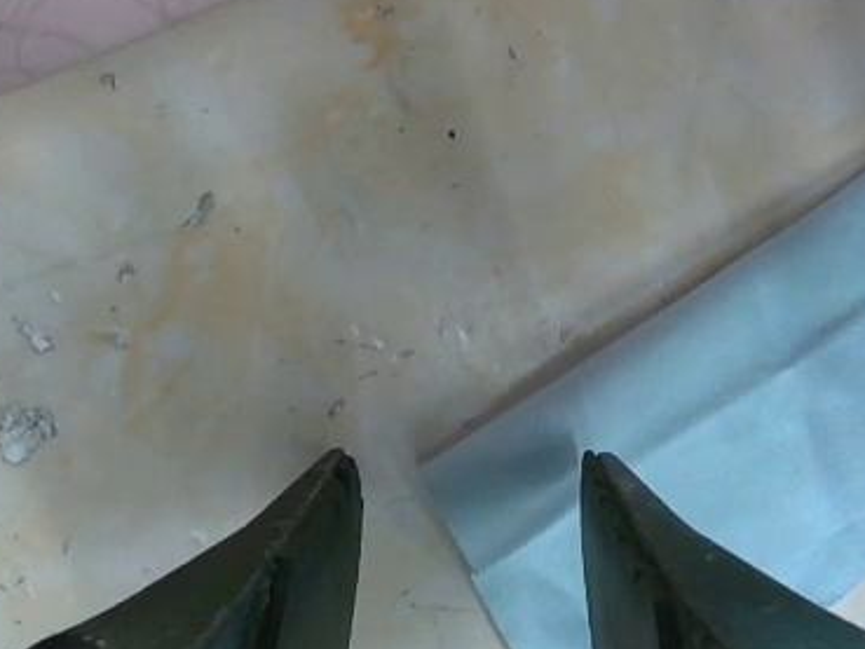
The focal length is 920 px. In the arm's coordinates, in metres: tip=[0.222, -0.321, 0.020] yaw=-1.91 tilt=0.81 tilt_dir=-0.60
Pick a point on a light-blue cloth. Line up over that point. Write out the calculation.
Light-blue cloth: pixel (823, 399)
Going straight down, the gripper lands at: (459, 467)
Offset right in the picture ≈ 0.072 m
Offset up in the picture ≈ 0.009 m
Picture right, in the arm's axes = (cos(yaw), sin(yaw)) = (cos(-1.91), sin(-1.91)) = (-0.333, -0.943)
Picture up, in the arm's axes = (-sin(yaw), cos(yaw)) = (0.943, -0.333)
Move = offset right * picture right + offset up * picture up = 0.072 * (-0.333, -0.943) + 0.009 * (0.943, -0.333) = (-0.015, -0.071) m
New position = tip + move = (0.222, -0.321) + (-0.015, -0.071) = (0.207, -0.392) m
Length of the move = sqrt((-0.015)^2 + (-0.071)^2) = 0.073 m
Lined up to begin with (within 0.02 m)? 0.073 >= 0.02, so no
